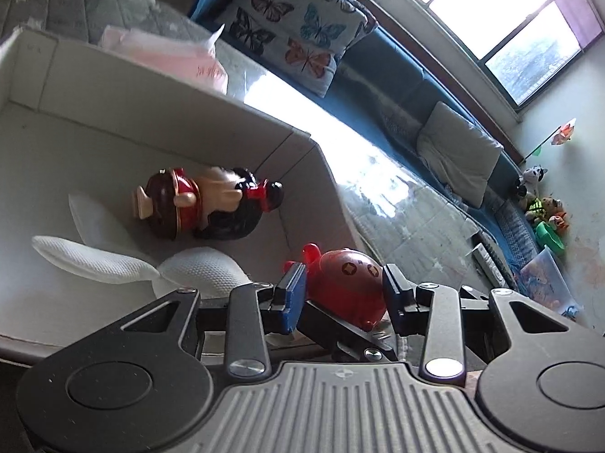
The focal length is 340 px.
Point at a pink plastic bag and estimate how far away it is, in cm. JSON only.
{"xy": [162, 52], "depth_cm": 22.5}
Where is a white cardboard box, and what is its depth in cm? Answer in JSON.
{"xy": [270, 122], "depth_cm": 27.7}
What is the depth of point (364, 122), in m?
1.684
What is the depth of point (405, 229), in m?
0.485
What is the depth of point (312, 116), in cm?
50.8
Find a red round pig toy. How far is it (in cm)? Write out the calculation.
Location: (350, 286)
Endpoints: (328, 311), (359, 252)
Span in pixels = sqrt((359 - 328)^2 + (311 - 252)^2) = 67 px
Real span ≈ 3.2 cm
Distance from the camera = focal length * real span / span in pixels = 340 * 3.2 / 67 = 16.2 cm
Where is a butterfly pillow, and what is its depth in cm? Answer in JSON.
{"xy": [293, 16], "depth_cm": 137.4}
